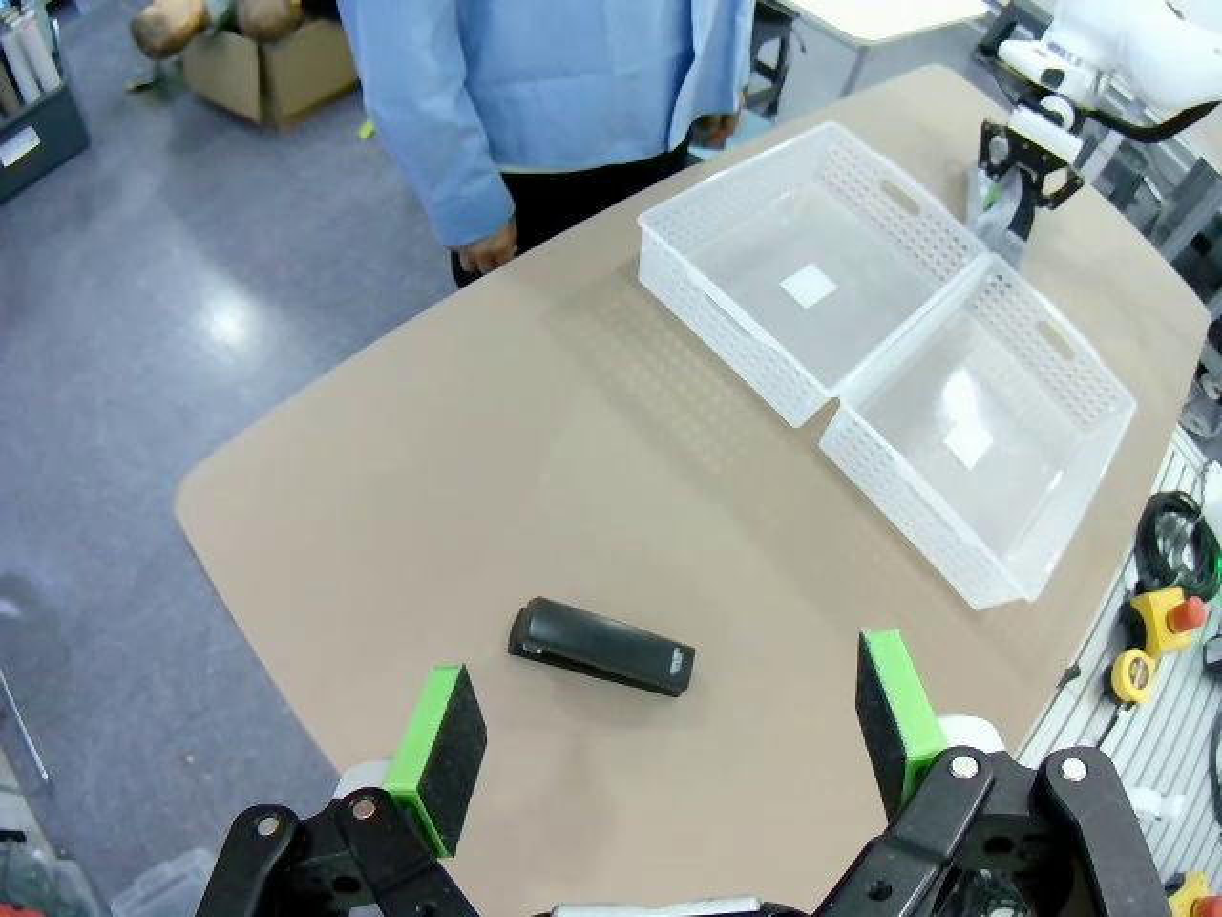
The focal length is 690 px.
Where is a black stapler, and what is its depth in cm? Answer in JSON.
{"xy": [602, 648], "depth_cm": 41.3}
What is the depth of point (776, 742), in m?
0.449
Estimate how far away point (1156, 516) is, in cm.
72.6
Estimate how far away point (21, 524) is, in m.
1.252
